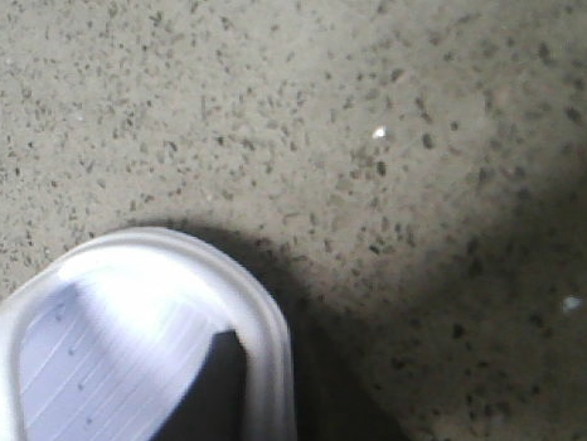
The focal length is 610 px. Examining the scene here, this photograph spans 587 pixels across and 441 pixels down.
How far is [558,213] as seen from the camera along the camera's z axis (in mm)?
107

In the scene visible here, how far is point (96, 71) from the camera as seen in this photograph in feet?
0.568

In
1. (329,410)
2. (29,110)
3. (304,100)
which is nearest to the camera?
(329,410)

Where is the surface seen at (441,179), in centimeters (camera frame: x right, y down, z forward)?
(2.8, -0.8, 11.8)

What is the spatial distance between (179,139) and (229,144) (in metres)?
0.016

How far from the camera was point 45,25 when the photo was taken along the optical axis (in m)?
0.186

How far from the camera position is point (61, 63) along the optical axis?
182mm

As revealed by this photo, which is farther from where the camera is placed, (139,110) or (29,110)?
(29,110)

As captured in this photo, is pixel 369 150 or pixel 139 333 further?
pixel 139 333

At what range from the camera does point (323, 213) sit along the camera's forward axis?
5.18 inches

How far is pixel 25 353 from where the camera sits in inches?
6.64

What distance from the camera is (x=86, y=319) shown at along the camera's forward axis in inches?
6.31

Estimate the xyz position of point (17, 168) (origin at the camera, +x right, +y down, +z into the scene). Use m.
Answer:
(-0.088, -0.017, 0.193)

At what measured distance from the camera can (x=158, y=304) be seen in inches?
5.84

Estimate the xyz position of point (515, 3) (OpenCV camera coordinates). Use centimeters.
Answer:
(3.9, -3.9, 11.1)

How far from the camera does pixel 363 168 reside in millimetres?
127

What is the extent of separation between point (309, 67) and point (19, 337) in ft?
0.346

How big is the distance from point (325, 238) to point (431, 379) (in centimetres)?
3.5

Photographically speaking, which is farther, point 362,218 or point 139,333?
point 139,333

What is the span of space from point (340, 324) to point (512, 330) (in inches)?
1.33

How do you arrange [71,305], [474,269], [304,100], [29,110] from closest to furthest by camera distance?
1. [474,269]
2. [304,100]
3. [71,305]
4. [29,110]

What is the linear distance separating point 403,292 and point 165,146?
73mm

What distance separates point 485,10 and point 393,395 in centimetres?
7.4
